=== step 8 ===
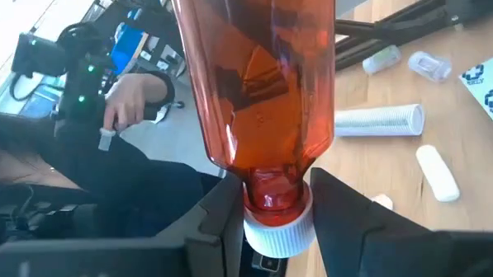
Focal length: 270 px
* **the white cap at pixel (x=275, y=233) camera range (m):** 0.093
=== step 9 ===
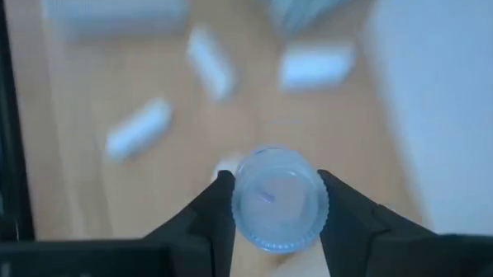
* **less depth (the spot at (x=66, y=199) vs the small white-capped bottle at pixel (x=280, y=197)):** small white-capped bottle at pixel (x=280, y=197)
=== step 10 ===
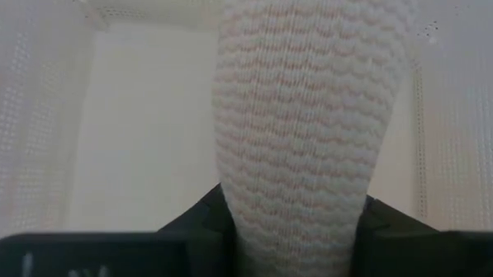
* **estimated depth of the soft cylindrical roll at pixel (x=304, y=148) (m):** 0.059
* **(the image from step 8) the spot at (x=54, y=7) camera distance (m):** 3.598
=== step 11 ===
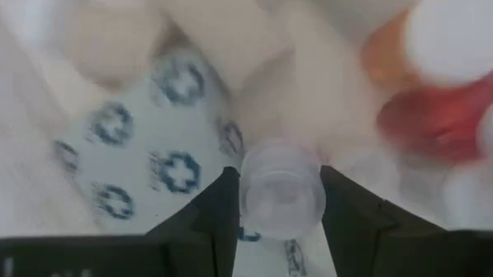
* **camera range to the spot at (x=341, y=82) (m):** 0.182
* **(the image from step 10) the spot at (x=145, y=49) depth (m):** 0.212
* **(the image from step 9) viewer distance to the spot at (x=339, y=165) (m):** 0.310
